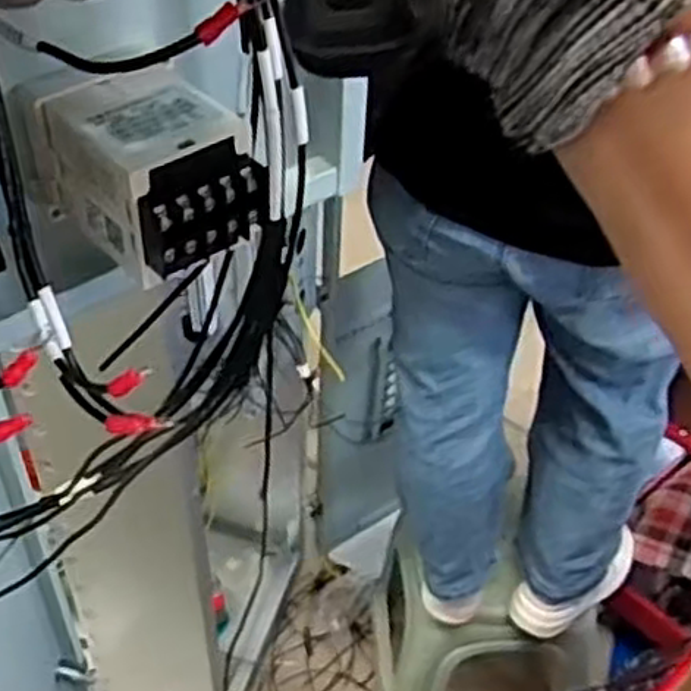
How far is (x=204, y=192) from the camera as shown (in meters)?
0.291

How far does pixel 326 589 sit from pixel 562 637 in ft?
2.014

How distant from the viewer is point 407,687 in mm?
1642

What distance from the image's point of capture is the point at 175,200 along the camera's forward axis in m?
0.286

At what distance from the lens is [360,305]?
66.08 inches

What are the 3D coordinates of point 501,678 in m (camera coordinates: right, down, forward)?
(0.290, 0.639, 1.844)

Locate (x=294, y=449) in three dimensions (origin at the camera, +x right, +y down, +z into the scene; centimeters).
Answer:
(-10.7, 20.7, 185.1)

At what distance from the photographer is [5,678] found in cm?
89.8

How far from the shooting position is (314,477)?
1.879 meters

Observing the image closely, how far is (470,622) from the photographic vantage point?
146.7cm

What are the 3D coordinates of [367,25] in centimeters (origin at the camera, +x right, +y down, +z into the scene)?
(0.4, -7.0, 20.6)

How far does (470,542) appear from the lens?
1340 mm

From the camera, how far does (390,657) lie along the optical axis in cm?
173.5

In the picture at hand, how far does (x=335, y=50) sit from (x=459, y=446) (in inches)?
41.49

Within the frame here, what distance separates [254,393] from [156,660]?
2.128 ft
